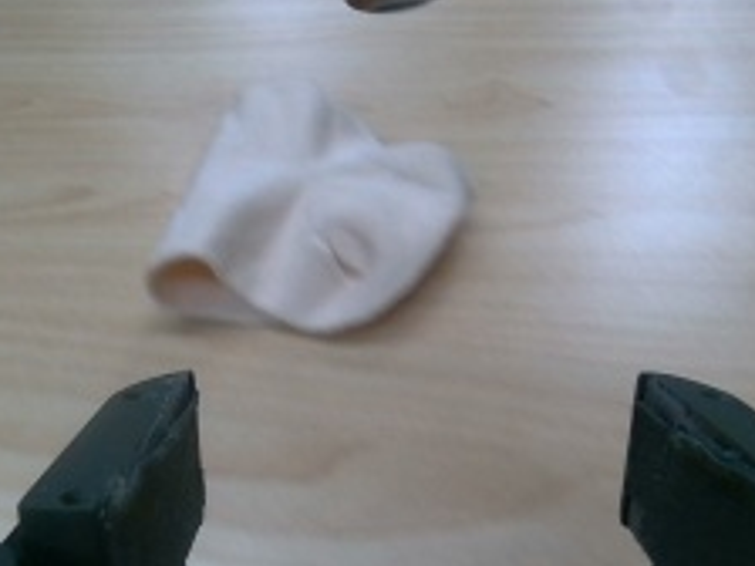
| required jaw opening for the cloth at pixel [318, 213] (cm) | 7.7 |
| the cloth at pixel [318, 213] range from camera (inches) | 8.6 |
